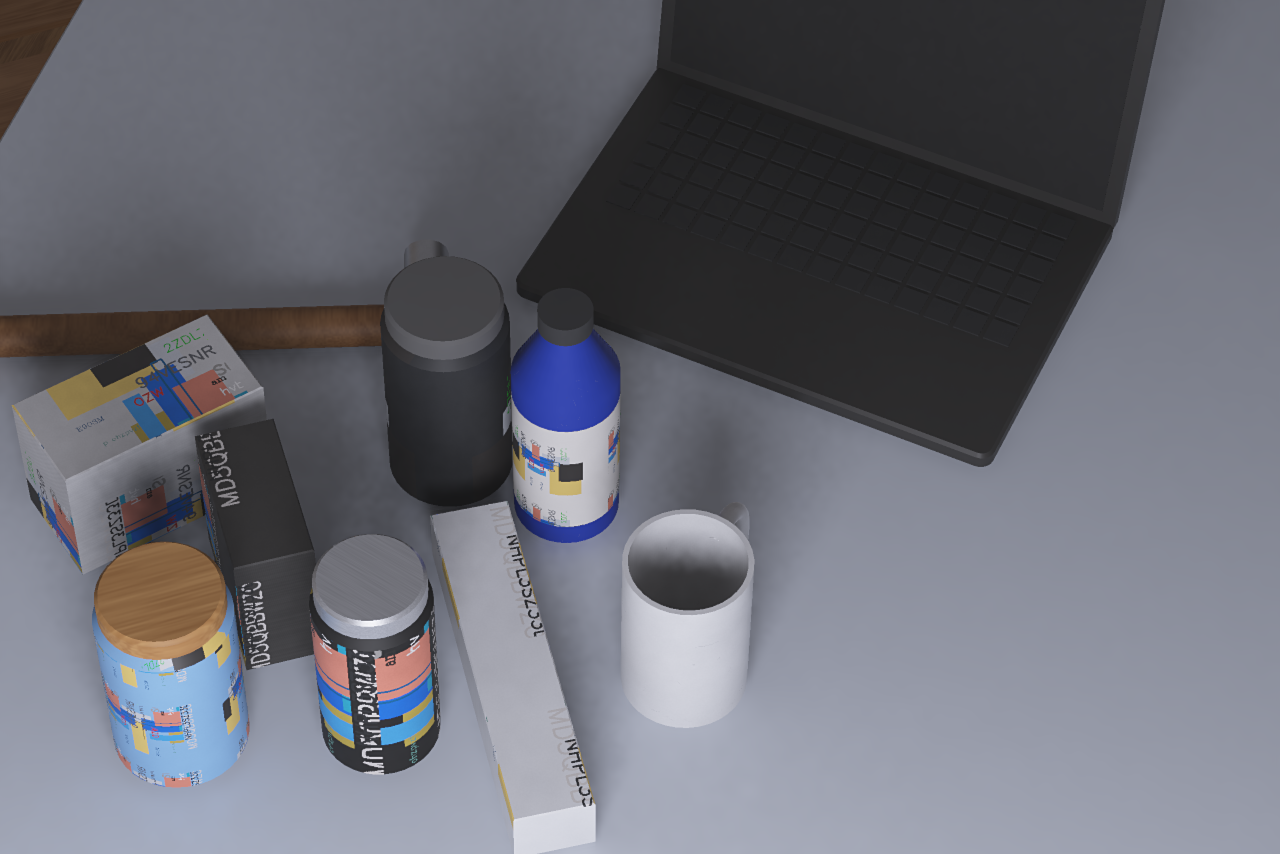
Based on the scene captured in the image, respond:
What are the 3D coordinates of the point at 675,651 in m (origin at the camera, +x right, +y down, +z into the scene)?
(0.019, 0.118, 1.826)

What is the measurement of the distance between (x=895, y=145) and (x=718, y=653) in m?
0.437

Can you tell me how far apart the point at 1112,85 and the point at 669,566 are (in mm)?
411

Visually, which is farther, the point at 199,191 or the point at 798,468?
the point at 199,191

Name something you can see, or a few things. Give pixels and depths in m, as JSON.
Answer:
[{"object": "box", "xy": [259, 540], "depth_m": 1.839}, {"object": "bottle", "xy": [566, 423], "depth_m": 1.875}]

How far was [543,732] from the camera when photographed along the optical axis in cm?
183.2

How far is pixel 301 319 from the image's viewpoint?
79.83 inches

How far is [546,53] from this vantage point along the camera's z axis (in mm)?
2204

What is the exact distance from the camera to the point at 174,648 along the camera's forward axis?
1.753 meters

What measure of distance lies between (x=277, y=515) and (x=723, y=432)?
293 millimetres

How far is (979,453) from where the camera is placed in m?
1.988

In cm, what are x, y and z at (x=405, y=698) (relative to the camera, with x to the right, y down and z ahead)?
(-12.2, 14.1, 180.4)

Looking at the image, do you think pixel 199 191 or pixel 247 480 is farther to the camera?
pixel 199 191

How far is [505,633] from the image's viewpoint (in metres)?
1.872

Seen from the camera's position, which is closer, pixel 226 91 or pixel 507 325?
pixel 507 325

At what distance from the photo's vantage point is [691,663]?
1833 mm

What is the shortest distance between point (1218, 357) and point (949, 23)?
254 millimetres

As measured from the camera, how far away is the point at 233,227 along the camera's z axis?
2107 millimetres
